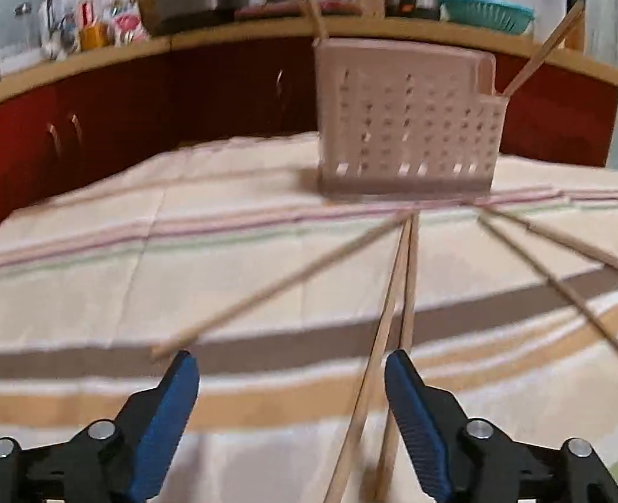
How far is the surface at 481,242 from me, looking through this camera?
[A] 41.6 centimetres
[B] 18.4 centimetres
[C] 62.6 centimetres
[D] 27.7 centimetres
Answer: D
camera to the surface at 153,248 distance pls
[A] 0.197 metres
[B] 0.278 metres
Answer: B
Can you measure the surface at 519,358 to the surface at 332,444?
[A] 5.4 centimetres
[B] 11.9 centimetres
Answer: B
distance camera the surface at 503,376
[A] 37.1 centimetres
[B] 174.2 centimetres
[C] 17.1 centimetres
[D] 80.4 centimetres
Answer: C
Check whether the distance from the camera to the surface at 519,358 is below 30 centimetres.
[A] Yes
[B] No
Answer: A
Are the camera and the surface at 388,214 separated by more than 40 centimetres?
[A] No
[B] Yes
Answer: A
